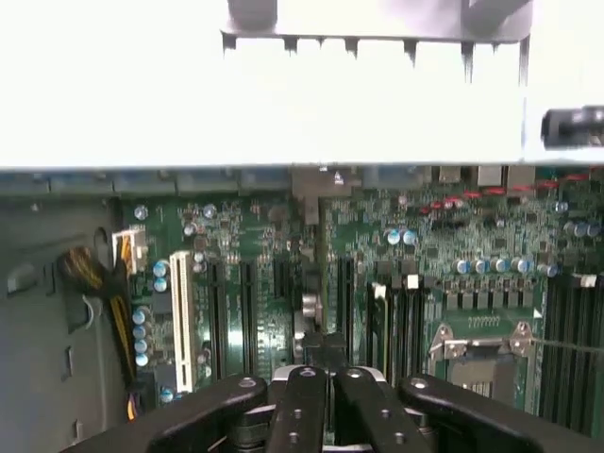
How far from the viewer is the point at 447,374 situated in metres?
0.25

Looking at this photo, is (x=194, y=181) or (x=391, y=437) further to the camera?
(x=194, y=181)

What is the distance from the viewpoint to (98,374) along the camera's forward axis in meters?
0.21

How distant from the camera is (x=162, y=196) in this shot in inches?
9.01

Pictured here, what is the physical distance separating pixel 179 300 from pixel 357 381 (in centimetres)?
14.9

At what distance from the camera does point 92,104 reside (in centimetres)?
7.8

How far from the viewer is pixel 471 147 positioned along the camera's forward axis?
0.277 ft

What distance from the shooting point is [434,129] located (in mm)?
83

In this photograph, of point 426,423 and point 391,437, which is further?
point 426,423

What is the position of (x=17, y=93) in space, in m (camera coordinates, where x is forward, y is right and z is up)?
(0.077, -0.059, 0.029)

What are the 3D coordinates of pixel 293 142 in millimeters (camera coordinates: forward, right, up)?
(82, -2, 19)

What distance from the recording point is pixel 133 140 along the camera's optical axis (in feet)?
0.26

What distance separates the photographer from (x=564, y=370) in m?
0.26

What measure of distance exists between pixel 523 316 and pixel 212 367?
0.21m

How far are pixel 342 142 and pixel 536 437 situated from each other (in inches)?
2.92

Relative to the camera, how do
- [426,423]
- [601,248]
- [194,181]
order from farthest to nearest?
[601,248] → [194,181] → [426,423]

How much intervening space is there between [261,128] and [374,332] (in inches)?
7.59

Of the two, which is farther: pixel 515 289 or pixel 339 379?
pixel 515 289

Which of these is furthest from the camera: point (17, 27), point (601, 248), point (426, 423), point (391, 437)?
point (601, 248)

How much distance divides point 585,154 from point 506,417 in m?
0.07

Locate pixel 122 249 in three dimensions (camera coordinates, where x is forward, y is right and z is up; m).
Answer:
(0.201, -0.097, -0.010)

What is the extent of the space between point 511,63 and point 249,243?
0.714 ft

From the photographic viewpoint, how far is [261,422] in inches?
3.77
